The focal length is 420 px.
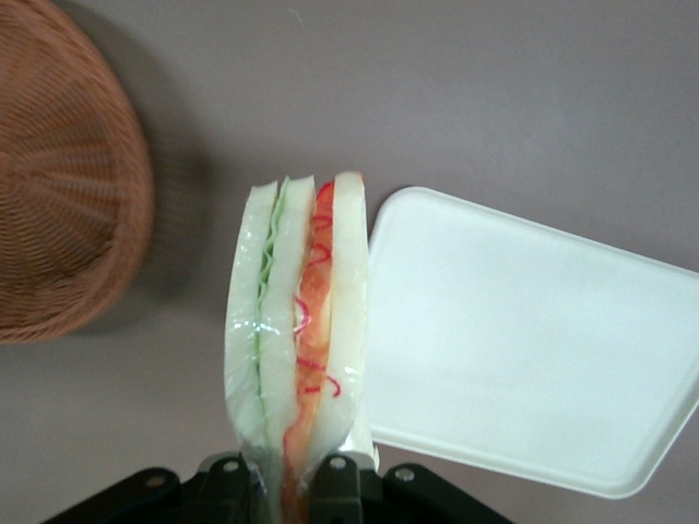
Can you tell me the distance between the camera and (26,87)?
13.10 inches

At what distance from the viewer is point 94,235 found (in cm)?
37.0

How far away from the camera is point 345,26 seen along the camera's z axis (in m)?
0.336

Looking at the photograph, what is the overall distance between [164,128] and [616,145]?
388mm

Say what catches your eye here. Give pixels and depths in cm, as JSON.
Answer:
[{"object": "basket", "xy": [55, 207], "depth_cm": 36.2}, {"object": "sandwich", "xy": [296, 328], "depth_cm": 12.1}]

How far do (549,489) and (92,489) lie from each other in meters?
0.515

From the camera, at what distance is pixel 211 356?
0.424 m

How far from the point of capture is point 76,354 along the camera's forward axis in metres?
0.422

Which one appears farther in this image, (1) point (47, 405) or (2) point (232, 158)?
(1) point (47, 405)

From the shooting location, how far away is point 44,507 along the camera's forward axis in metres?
0.480

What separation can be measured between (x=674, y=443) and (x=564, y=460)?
4.65 inches

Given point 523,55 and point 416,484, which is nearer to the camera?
point 416,484

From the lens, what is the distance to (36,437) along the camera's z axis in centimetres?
45.2

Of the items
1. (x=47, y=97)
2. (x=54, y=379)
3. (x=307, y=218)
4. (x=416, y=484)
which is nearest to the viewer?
(x=416, y=484)

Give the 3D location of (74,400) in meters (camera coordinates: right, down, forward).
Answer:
(-0.289, 0.138, 0.438)

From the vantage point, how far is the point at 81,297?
0.354m

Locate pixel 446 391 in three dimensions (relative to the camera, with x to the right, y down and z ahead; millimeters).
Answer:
(96, 128, 435)

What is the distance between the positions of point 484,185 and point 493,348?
16.3 cm
